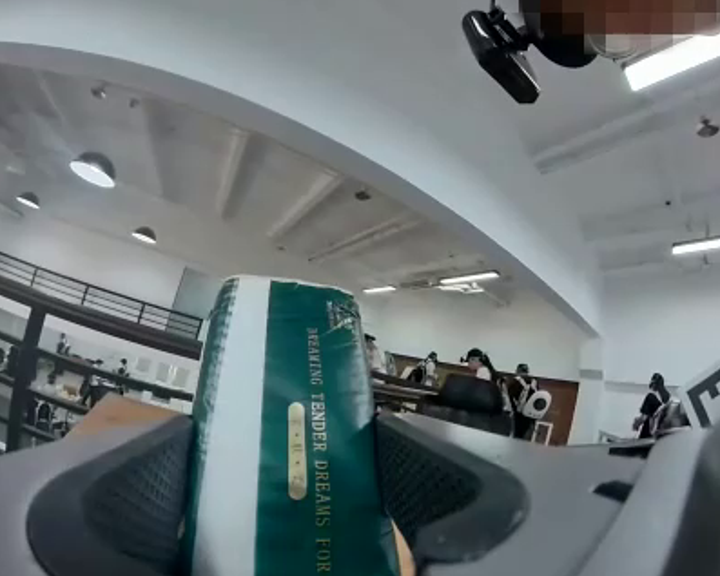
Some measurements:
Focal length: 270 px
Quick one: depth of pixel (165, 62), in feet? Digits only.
2.9
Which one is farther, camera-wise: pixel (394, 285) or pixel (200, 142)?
pixel (394, 285)
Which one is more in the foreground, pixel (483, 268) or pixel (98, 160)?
pixel (98, 160)
